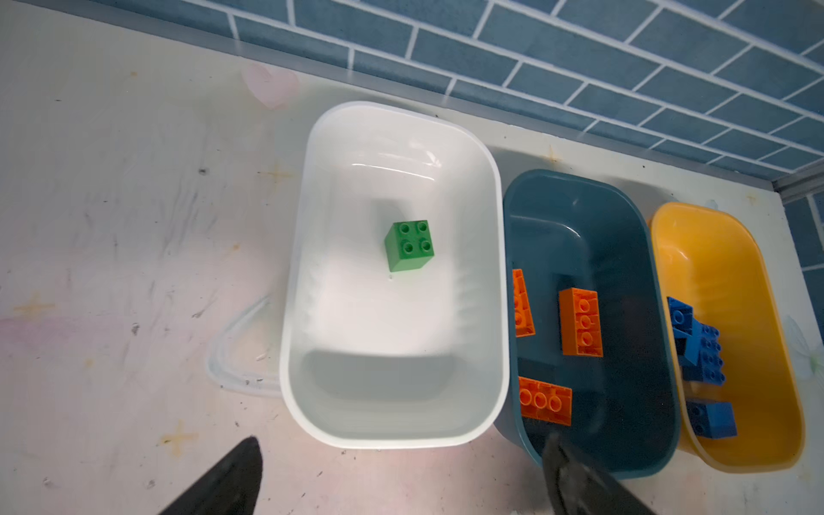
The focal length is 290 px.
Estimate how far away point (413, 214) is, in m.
0.297
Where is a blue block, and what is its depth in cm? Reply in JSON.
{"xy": [710, 415], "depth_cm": 29.8}
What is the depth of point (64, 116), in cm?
24.5
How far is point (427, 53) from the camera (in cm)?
32.4
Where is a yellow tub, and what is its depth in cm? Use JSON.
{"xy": [708, 254], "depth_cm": 34.8}
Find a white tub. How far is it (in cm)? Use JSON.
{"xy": [396, 347], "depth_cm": 26.6}
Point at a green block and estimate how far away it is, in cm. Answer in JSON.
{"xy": [407, 242], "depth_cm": 24.2}
